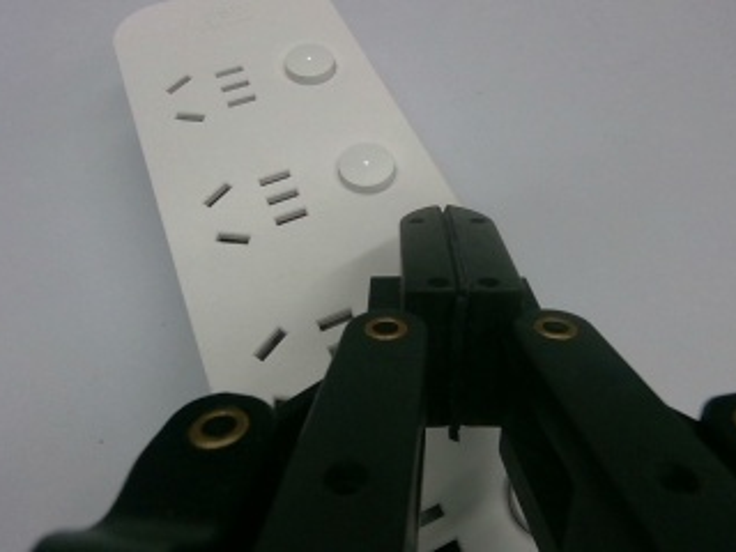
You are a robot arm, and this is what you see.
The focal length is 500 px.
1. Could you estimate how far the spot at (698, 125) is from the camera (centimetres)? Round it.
17 centimetres
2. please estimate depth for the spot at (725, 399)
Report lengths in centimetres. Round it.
6 centimetres
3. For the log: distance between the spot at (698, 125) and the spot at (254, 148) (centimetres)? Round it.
16 centimetres
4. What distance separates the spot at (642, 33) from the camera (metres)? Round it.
0.20 metres
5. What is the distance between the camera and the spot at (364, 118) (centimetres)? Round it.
14 centimetres
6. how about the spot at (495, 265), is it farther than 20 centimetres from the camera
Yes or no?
No
